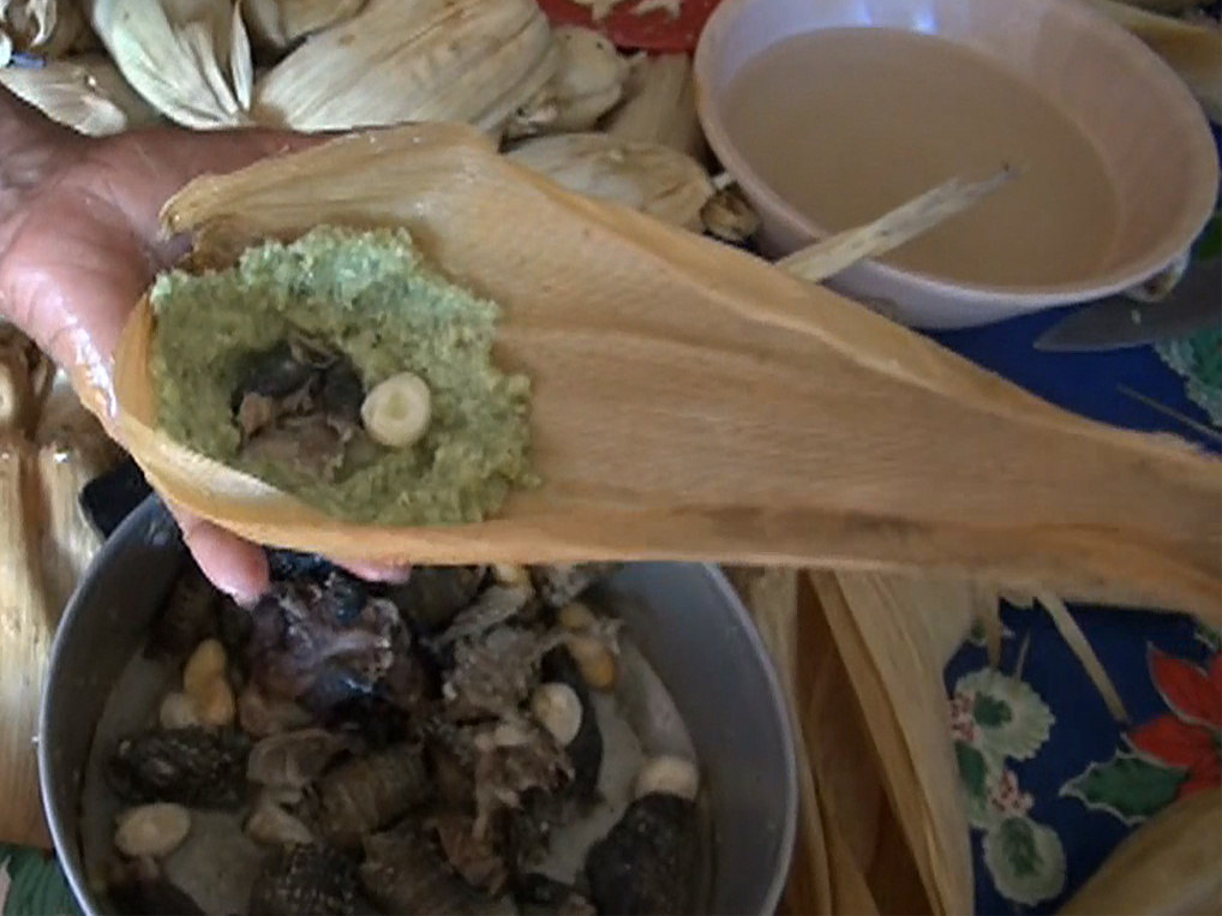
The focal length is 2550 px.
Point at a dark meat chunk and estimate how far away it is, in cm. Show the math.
Position in the image: (181, 767)
Edges: (108, 767), (247, 765)
Apparent span = sqrt((247 - 108)^2 + (767 - 765)^2) = 139 px
Actual span ≈ 4.3 cm
Distance from the camera = focal length * actual span / apparent span = 2550 * 4.3 / 139 = 78.9 cm
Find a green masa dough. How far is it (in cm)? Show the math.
Position in the image: (378, 343)
Edges: (151, 292), (525, 445)
Apparent span = sqrt((525 - 151)^2 + (445 - 292)^2) = 404 px
Actual span ≈ 11.3 cm
Distance from the camera = focal length * actual span / apparent span = 2550 * 11.3 / 404 = 71.3 cm
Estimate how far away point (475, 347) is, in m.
0.715
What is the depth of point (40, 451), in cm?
84.3
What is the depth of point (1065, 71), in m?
0.987
